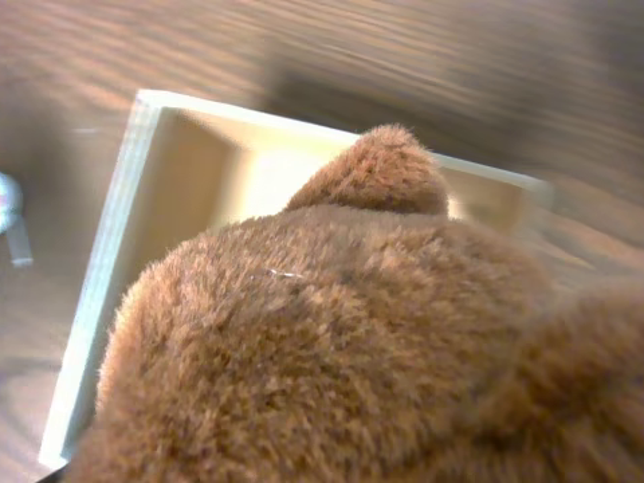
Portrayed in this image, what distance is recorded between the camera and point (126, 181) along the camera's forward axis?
0.213m

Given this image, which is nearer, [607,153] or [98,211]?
[607,153]

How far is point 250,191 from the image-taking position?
307 mm

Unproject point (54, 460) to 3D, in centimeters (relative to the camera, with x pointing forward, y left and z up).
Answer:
(21.5, 12.8, -10.5)

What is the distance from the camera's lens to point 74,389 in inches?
8.44

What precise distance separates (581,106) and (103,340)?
308 mm

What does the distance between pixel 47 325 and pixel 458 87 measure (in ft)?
1.119

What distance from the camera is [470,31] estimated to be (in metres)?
0.282

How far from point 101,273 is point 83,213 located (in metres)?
0.142

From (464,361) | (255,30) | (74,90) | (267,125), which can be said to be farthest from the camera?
(74,90)

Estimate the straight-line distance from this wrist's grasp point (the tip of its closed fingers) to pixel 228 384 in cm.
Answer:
4.8

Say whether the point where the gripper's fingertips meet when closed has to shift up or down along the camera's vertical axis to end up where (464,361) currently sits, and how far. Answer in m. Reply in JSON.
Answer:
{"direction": "up", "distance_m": 0.021}

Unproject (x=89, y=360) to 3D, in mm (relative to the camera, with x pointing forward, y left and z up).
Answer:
(216, 112, -57)

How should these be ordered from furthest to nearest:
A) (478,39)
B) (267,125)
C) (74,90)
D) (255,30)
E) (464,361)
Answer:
(74,90)
(255,30)
(478,39)
(267,125)
(464,361)

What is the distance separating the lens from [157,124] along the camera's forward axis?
21.4 cm

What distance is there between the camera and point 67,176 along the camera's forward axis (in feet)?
1.102

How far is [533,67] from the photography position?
0.898 feet

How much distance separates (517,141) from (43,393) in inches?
15.01

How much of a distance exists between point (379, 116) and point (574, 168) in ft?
0.428

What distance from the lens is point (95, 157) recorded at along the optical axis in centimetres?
33.2

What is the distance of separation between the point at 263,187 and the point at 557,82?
20.6cm

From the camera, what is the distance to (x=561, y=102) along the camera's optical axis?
27.0cm

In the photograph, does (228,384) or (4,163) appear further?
(4,163)

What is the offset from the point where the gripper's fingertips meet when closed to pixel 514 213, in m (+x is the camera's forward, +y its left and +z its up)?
(0.097, -0.082, 0.047)

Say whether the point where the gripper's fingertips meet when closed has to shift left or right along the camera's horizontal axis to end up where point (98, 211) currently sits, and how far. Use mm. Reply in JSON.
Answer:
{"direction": "left", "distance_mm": 170}

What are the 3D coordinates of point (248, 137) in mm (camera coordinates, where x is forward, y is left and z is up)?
(257, 42, 61)
